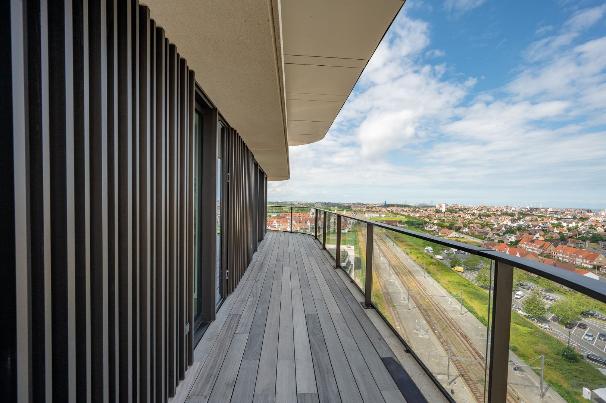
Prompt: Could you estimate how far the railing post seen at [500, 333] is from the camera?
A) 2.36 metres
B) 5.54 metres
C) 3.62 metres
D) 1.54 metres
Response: D) 1.54 metres

